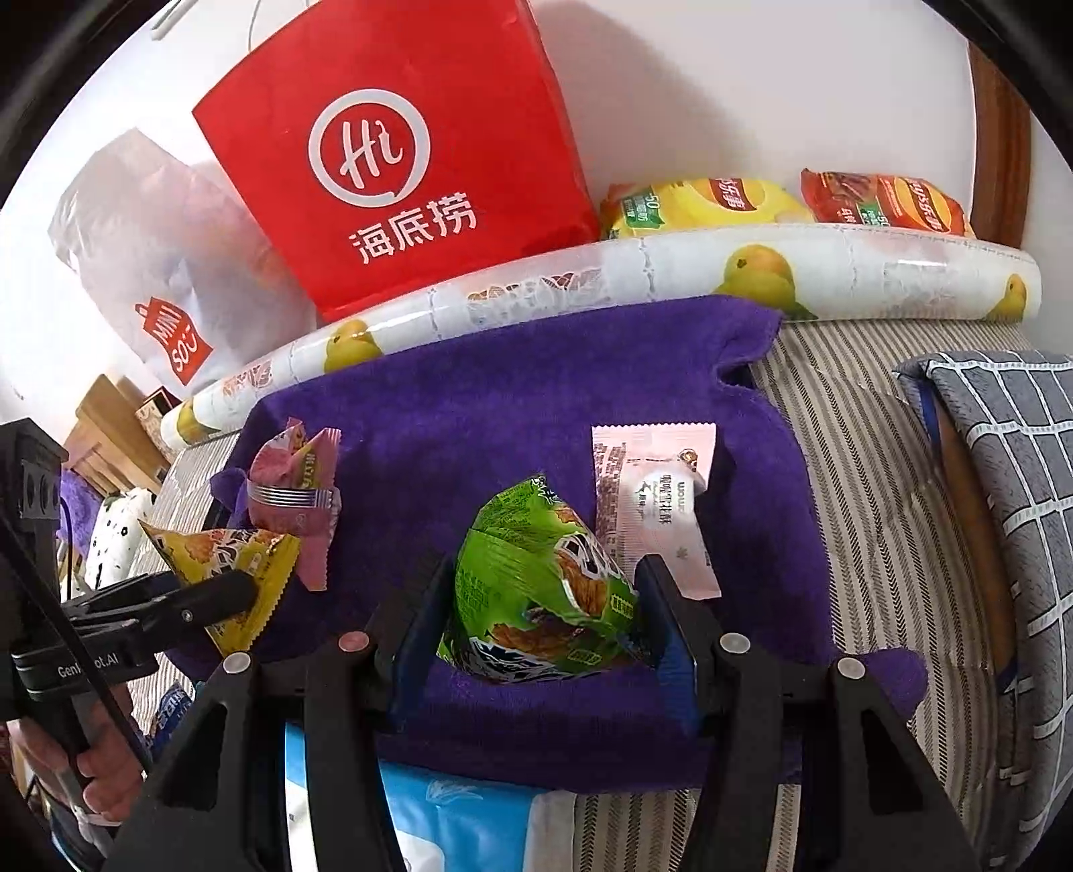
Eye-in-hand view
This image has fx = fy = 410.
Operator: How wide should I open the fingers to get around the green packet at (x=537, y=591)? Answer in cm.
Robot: About 4 centimetres.
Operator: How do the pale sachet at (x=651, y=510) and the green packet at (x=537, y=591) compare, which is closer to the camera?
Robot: Going with the green packet.
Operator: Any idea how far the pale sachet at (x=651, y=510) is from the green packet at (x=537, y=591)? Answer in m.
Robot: About 0.07 metres apart.
